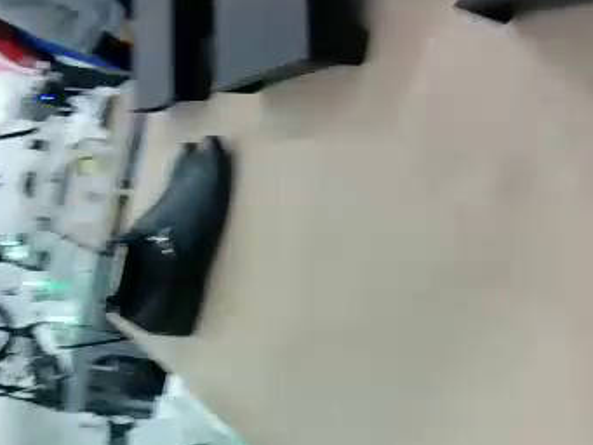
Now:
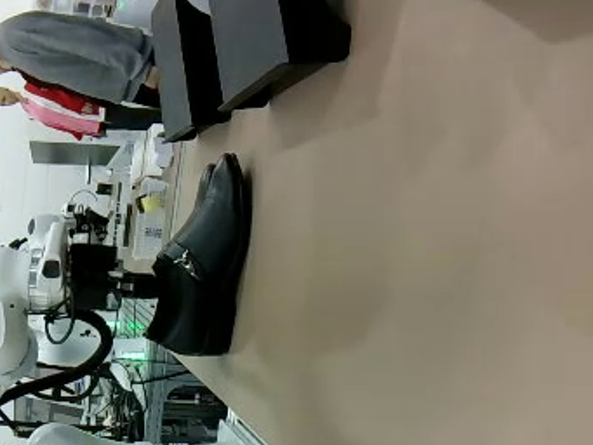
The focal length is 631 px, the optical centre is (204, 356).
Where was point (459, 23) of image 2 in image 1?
[498, 57]
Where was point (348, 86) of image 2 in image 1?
[361, 92]
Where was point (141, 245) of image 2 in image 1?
[80, 208]
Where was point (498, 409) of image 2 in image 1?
[505, 427]
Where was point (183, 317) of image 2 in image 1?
[157, 295]
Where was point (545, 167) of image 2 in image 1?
[575, 213]
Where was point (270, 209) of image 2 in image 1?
[254, 197]
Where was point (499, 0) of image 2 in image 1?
[547, 47]
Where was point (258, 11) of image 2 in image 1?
[278, 3]
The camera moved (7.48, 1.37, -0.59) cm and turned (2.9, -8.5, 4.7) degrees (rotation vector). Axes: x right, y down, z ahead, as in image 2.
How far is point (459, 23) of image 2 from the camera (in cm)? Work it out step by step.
In image 1: (498, 57)
Lens distortion: too large to triangulate
Depth by eye: about 37.2 cm
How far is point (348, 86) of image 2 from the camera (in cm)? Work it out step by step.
In image 1: (361, 92)
Lens distortion: too large to triangulate
Depth by eye: about 54.0 cm
